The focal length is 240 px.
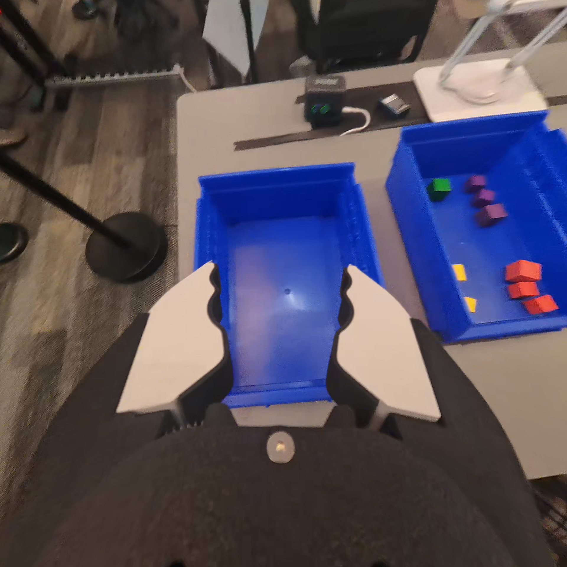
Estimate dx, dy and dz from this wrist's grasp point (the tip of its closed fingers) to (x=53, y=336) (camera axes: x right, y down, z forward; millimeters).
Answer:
(-1092, 262, 986)

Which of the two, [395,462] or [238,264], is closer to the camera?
[395,462]

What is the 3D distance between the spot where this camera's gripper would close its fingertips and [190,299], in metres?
0.062

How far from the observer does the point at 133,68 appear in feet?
5.522

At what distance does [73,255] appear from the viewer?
49.51 inches

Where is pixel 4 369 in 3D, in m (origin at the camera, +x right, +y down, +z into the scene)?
(-1.278, 0.396, 1.091)

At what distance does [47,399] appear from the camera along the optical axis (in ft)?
3.430

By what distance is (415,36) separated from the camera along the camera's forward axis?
3.347 feet

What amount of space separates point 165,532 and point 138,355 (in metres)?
0.046

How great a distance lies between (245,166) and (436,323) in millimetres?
415

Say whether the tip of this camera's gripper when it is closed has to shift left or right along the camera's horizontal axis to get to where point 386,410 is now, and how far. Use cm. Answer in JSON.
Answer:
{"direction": "right", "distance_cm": 2.7}

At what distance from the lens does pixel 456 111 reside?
471 millimetres

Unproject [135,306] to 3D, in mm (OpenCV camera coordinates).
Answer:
(-718, 111, 1158)

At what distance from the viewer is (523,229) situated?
14.84 inches

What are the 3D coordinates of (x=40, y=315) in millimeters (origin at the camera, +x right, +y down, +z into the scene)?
(-1190, 155, 1164)

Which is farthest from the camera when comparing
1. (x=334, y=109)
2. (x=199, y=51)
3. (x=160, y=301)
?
(x=199, y=51)

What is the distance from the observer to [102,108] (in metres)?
1.580

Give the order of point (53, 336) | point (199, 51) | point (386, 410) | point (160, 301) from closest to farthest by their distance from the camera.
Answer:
point (386, 410), point (160, 301), point (53, 336), point (199, 51)

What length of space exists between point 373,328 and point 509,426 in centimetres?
38.0

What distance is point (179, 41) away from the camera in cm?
175.8

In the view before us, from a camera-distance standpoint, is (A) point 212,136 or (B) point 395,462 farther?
(A) point 212,136

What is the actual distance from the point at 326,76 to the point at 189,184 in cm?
31.9

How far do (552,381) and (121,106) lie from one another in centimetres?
232.1

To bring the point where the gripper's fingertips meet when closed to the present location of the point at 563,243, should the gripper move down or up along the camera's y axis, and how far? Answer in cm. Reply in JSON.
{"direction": "up", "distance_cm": 4.5}

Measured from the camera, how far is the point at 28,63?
4.993 feet

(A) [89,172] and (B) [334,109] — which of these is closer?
(B) [334,109]

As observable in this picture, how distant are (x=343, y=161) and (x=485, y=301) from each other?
1.091ft
